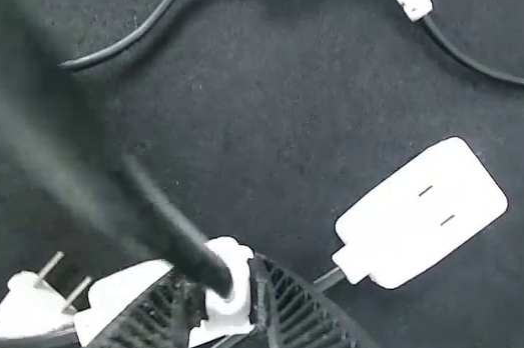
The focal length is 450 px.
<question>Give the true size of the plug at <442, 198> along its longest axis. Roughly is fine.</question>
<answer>2 inches</answer>
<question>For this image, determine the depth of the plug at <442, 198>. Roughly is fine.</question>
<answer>6 inches</answer>
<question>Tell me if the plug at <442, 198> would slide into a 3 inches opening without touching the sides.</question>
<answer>yes</answer>
